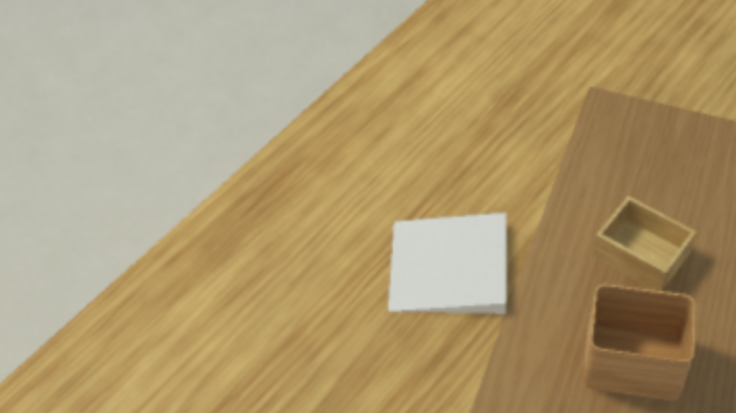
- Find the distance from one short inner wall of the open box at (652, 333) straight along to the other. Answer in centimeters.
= 8
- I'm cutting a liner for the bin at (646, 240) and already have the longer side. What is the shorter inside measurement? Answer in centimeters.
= 5
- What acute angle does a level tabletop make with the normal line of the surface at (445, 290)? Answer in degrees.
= 81
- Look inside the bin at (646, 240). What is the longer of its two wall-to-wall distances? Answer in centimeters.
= 6
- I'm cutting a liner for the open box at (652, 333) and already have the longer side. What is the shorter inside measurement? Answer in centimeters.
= 6
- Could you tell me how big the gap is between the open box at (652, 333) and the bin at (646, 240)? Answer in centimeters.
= 4
